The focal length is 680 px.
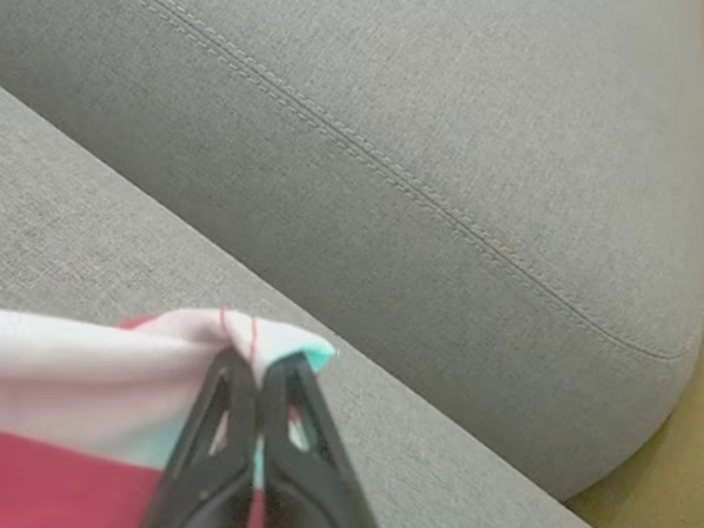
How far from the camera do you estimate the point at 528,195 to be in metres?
0.399

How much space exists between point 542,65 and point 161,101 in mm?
250

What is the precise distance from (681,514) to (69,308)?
1.283ft

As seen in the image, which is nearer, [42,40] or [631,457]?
[42,40]

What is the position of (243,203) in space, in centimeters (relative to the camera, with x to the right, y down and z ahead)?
(-6.2, -3.4, 38.1)

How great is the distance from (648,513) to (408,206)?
250 mm

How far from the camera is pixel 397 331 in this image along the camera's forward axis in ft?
1.299

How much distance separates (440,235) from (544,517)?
0.562ft

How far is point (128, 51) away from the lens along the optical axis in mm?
363

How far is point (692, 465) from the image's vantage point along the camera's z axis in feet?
1.428

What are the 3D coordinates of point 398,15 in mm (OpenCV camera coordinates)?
(26, -145, 416)

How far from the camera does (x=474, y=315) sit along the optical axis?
39.2cm

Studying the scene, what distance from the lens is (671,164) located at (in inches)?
20.39

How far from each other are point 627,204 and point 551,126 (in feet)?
0.223

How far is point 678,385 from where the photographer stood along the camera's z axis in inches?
17.02

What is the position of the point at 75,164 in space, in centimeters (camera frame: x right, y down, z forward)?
(-9.6, -3.5, 22.7)

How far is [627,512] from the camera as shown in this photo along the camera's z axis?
1.486 feet

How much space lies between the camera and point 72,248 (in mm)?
194

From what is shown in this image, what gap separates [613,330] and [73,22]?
345 millimetres
